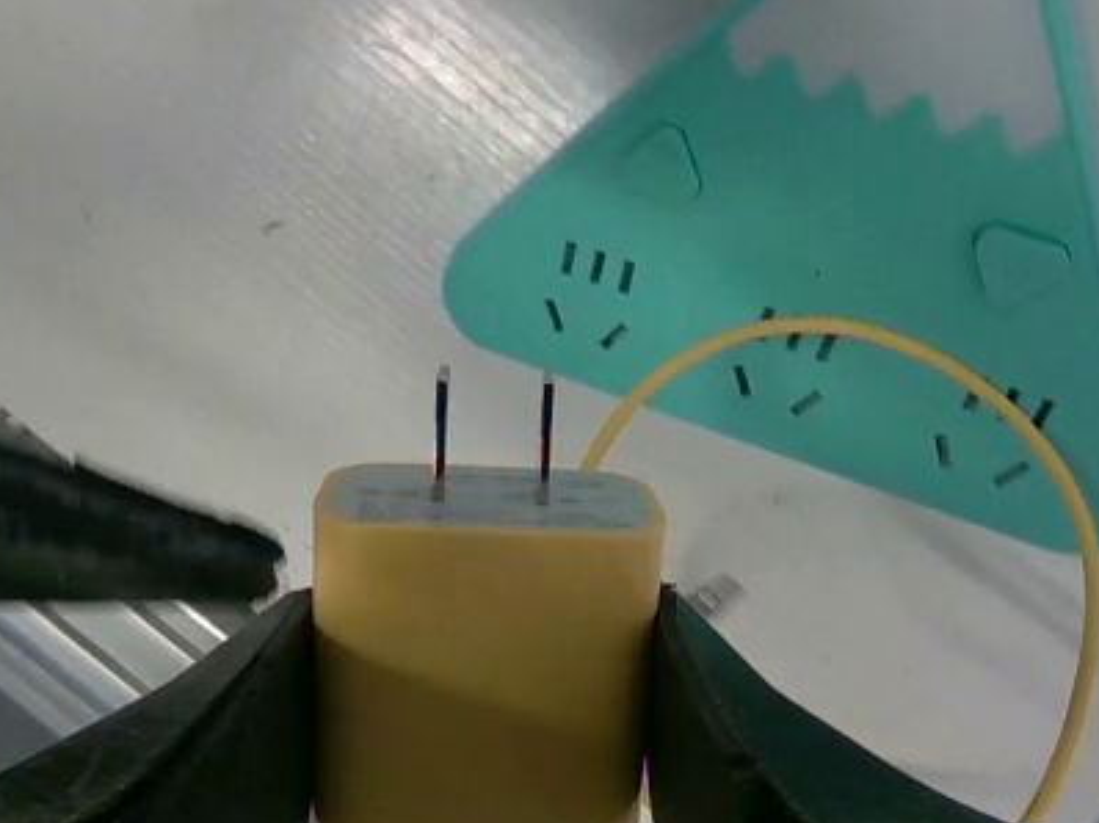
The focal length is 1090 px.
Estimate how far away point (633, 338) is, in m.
0.227
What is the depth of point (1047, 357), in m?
0.197
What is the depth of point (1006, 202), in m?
0.185
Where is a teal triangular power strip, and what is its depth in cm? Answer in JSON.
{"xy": [871, 150], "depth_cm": 18.9}
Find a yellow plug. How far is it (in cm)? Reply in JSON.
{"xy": [484, 595], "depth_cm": 12.6}
